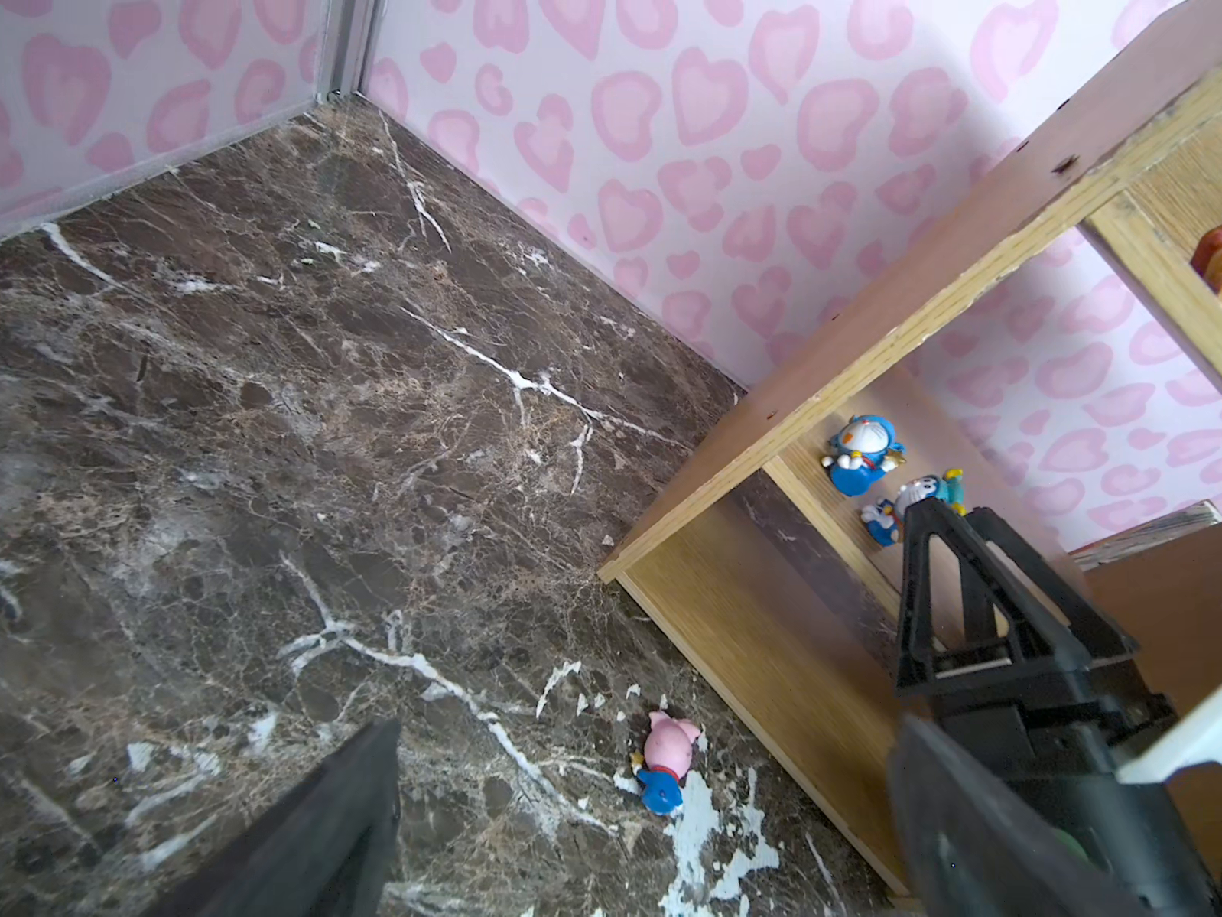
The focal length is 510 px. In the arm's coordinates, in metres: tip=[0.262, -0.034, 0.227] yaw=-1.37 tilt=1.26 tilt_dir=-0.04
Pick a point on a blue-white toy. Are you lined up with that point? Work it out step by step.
Blue-white toy: pixel (861, 453)
Where the gripper would land if lowered straight down: (357, 851)
Gap right in the picture ~ 0.151 m
Gap up in the picture ~ 0.155 m
Picture right, in the arm's axes = (cos(yaw), sin(yaw)) = (cos(-1.37), sin(-1.37)) = (0.199, -0.980)
Picture up, in the arm's axes = (-sin(yaw), cos(yaw)) = (0.980, 0.199)
Move = gap right * picture right + gap up * picture up = 0.151 * (0.199, -0.980) + 0.155 * (0.980, 0.199) = (0.182, -0.117) m
New position = tip + move = (0.262, -0.034) + (0.182, -0.117) = (0.444, -0.151) m
Length of the move = sqrt(0.182**2 + (-0.117)**2) = 0.216 m
Lined up (within 0.02 m)? 0.216 >= 0.02, so no
